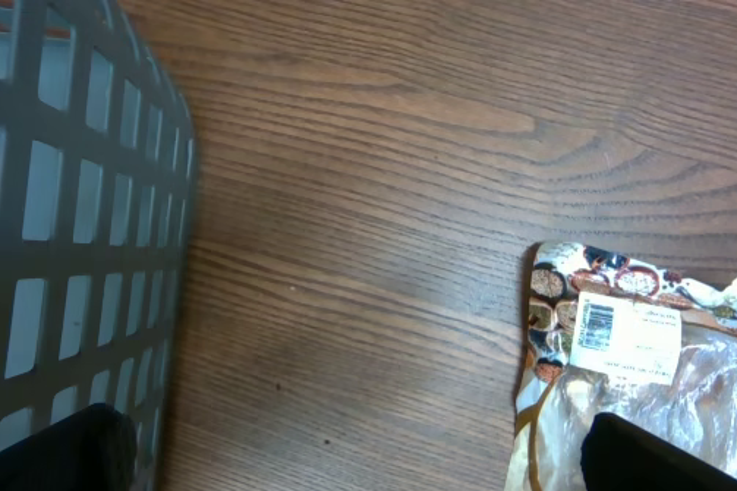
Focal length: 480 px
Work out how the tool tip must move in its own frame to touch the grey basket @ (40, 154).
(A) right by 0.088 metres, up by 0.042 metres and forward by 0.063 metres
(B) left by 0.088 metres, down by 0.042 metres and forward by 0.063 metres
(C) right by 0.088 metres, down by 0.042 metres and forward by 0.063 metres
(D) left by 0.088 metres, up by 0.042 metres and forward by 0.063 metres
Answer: (D) left by 0.088 metres, up by 0.042 metres and forward by 0.063 metres
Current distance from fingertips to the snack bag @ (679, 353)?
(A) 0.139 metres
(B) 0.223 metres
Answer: (B) 0.223 metres
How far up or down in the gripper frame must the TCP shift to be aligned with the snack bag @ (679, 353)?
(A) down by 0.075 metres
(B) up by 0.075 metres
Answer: (A) down by 0.075 metres
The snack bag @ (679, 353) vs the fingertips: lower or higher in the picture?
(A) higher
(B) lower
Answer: (A) higher
